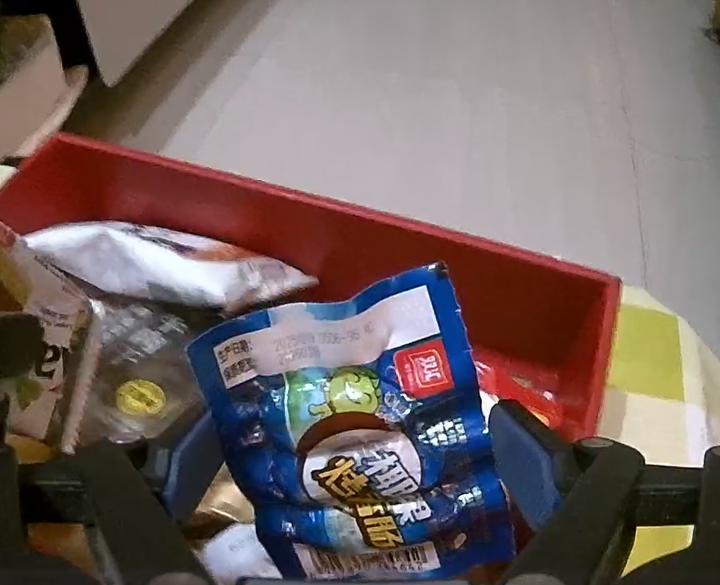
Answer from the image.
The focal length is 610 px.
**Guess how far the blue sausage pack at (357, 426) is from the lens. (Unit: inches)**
about 5.2 in

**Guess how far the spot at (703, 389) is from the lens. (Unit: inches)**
about 10.8 in

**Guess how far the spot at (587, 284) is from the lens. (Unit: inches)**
about 8.9 in

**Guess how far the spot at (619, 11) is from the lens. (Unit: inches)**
about 42.1 in

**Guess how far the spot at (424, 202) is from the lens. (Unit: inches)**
about 29.1 in

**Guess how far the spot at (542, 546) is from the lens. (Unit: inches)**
about 2.6 in

